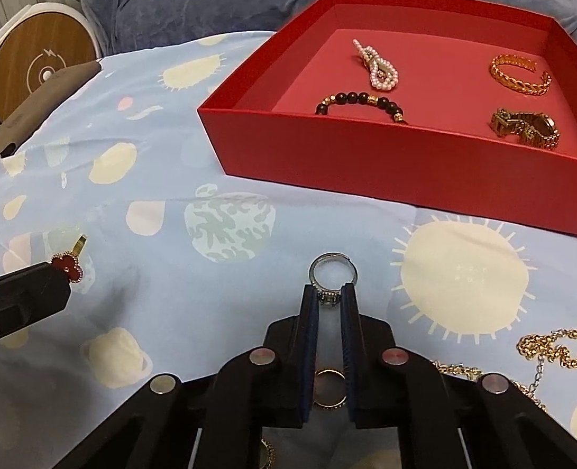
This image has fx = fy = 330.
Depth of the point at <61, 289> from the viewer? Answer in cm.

Approximately 10.4 centimeters.

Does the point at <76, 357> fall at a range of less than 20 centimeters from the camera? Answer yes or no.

Yes.

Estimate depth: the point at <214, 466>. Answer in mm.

Approximately 48 millimeters.

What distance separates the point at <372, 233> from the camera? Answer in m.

Approximately 0.149 meters.

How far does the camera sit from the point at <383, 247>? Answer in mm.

Approximately 145 millimeters.

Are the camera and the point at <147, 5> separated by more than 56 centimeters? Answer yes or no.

Yes.

